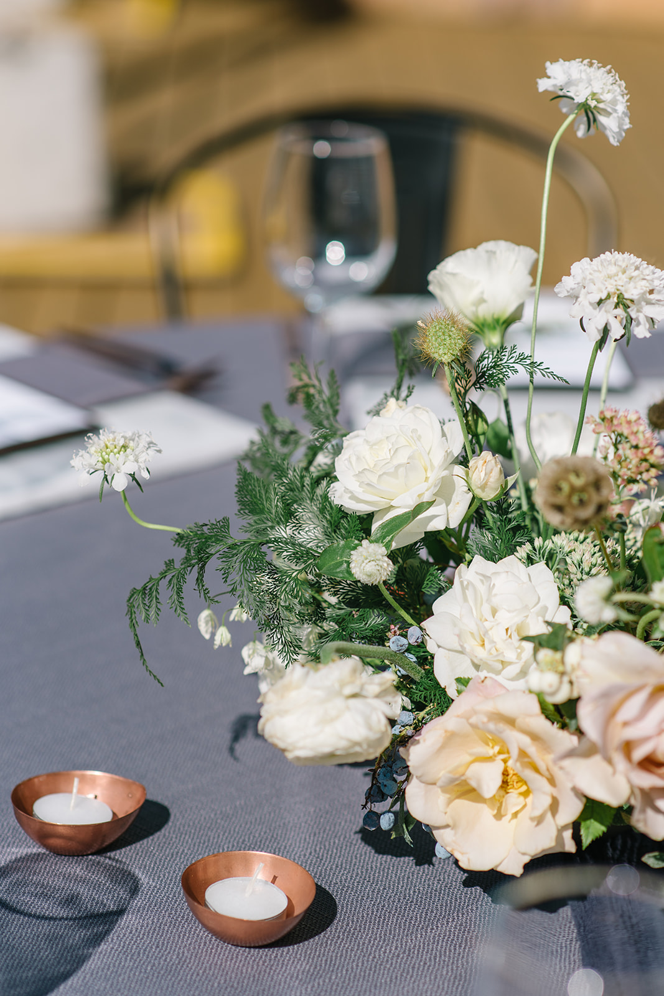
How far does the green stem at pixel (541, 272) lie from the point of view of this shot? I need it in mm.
706 millimetres
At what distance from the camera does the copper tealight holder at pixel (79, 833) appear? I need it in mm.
746 millimetres
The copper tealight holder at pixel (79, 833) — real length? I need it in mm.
69 millimetres
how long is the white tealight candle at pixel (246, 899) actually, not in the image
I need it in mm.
40 millimetres
